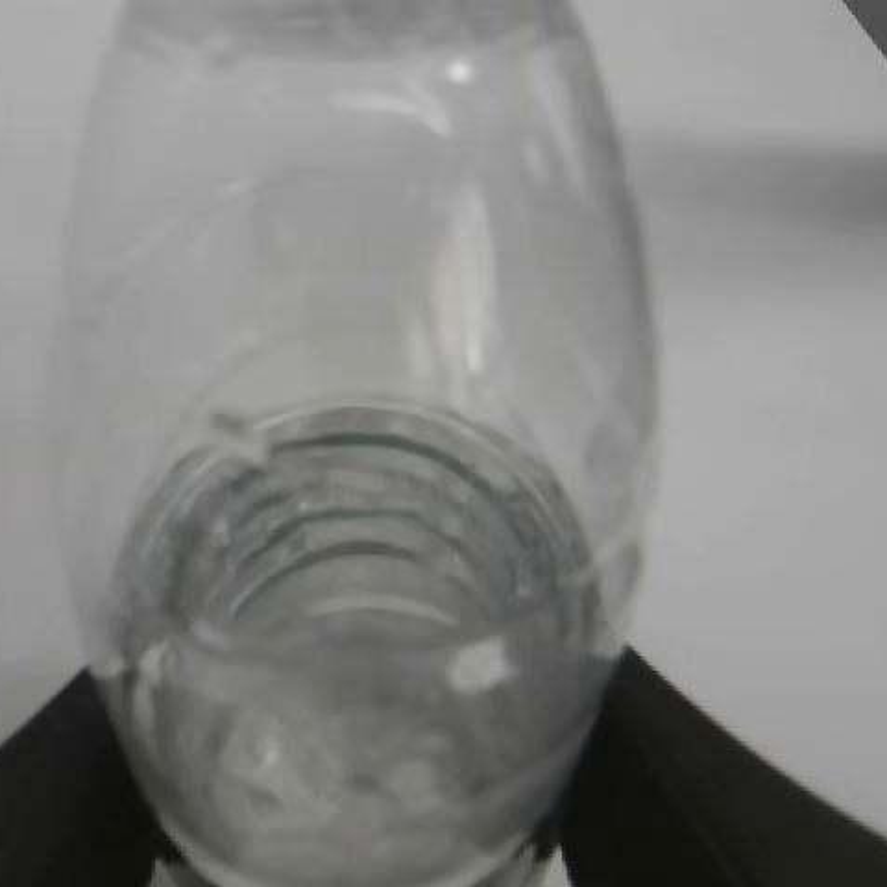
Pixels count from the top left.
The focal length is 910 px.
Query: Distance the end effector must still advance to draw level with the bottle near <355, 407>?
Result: approximately 0.132 metres
